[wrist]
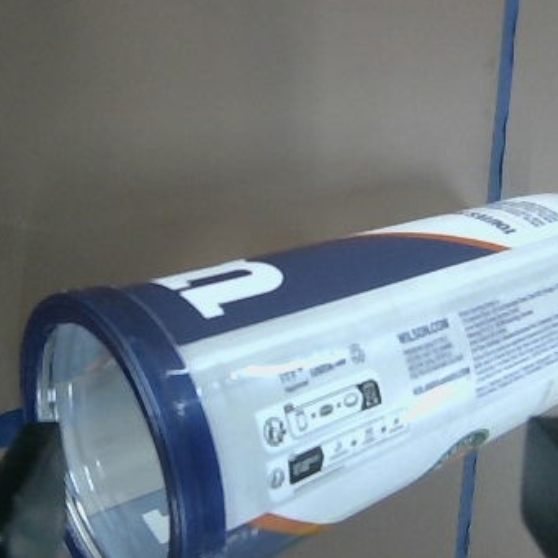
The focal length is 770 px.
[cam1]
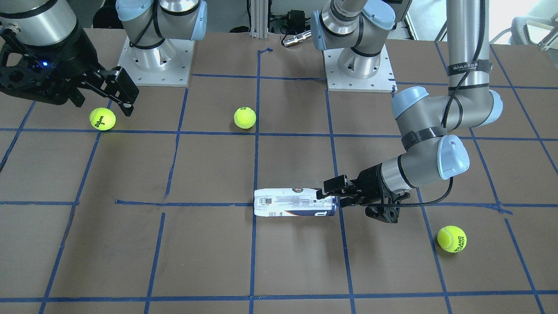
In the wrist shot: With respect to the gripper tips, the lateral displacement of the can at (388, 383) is 24 mm right.
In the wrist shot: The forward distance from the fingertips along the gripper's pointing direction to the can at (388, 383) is 26 mm.
